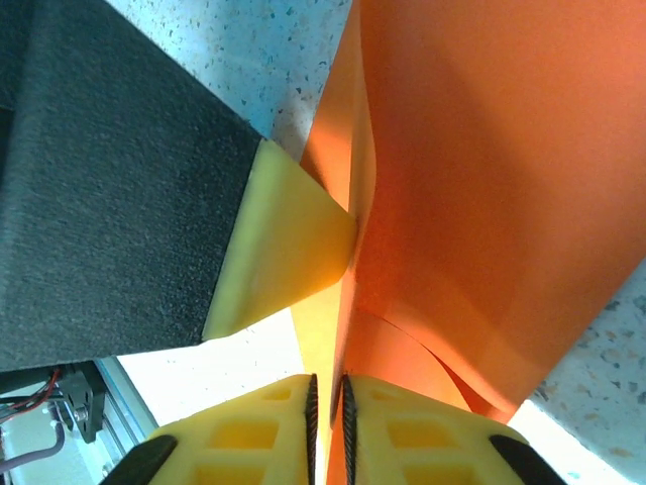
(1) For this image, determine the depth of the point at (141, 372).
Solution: 25.8 centimeters
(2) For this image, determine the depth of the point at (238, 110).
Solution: 15.9 centimeters
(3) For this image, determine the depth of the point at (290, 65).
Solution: 13.7 centimeters
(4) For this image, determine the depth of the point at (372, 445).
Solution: 6.0 centimeters
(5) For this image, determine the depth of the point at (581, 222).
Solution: 8.5 centimeters
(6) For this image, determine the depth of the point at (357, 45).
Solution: 11.6 centimeters
